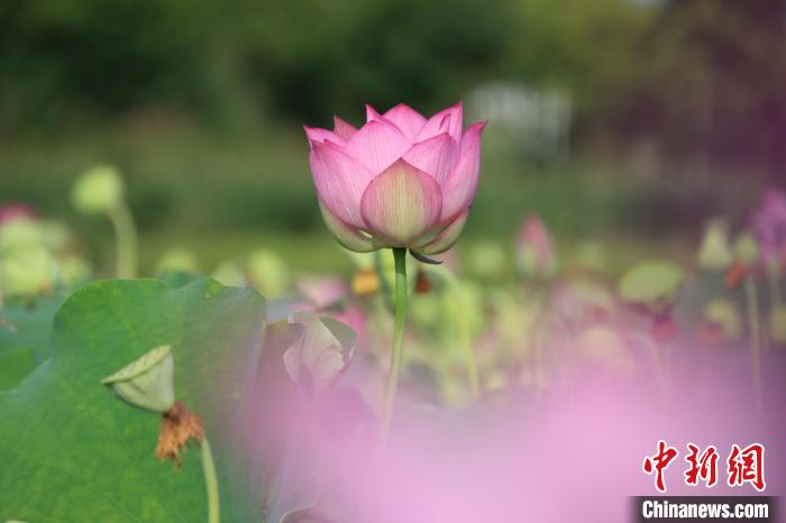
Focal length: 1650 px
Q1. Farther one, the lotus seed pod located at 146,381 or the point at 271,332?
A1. The point at 271,332.

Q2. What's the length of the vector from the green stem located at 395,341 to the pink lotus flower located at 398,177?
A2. Roughly 0.5 feet.

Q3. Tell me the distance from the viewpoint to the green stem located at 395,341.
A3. Roughly 4.9 feet.

